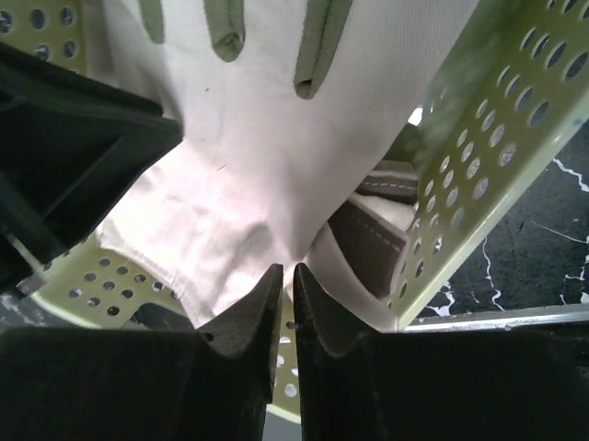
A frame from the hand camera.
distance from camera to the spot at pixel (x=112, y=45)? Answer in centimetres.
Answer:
16.3 cm
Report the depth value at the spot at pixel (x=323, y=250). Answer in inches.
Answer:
5.6 in
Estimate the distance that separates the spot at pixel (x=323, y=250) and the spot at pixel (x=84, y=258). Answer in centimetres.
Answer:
19.9 cm
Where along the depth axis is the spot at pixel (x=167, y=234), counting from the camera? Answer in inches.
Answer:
8.9 in
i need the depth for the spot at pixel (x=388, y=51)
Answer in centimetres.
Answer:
10.3 cm
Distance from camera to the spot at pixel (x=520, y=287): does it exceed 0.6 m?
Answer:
no
